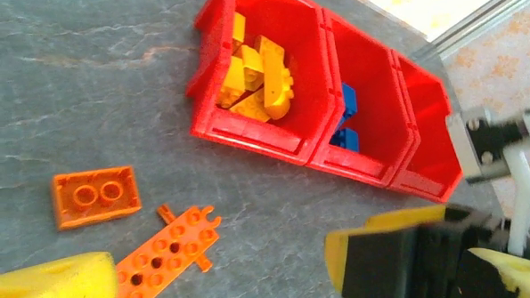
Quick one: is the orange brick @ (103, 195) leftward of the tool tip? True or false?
True
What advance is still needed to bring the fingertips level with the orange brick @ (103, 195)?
Close to 4.7 in.
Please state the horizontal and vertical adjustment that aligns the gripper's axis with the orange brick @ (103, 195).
Go 4.7 in to the left and 2.4 in down.
